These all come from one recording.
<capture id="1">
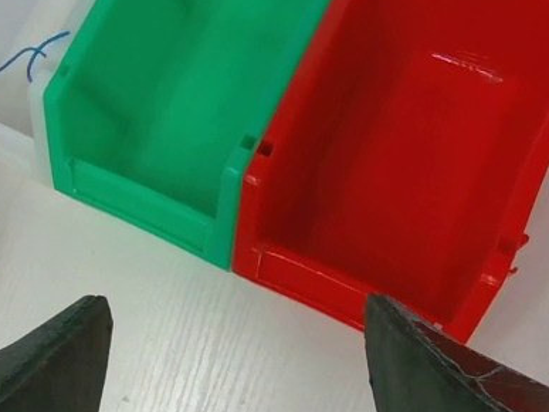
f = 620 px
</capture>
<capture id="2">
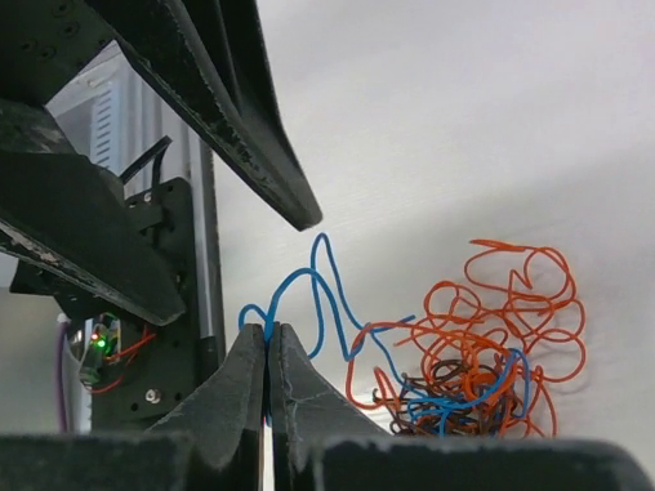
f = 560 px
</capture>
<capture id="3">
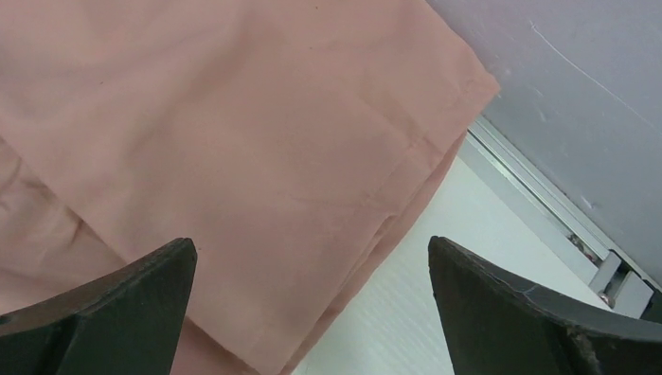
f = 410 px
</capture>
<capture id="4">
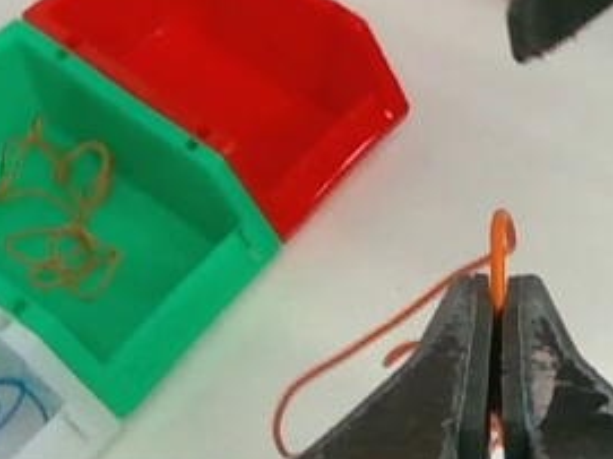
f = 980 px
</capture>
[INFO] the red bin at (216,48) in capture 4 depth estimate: 25.3 in
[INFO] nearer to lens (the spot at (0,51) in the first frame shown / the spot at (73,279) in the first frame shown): the spot at (73,279) in the first frame shown
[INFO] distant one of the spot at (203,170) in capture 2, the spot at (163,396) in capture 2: the spot at (203,170) in capture 2
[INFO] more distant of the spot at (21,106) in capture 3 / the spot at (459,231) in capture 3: the spot at (459,231) in capture 3
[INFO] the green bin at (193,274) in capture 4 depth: 20.5 in
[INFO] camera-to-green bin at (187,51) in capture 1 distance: 15.7 in
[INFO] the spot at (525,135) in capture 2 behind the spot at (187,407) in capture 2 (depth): 11.4 in
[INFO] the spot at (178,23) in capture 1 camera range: 15.4 in
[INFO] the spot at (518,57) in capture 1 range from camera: 13.0 in
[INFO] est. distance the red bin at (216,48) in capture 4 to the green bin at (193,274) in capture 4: 7.3 in
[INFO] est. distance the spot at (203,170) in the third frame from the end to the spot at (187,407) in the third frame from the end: 16.0 in
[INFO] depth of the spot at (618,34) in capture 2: 14.9 in
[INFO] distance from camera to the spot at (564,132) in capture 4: 24.5 in
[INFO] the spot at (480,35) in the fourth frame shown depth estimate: 25.9 in
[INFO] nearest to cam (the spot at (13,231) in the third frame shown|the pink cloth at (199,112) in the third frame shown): the spot at (13,231) in the third frame shown
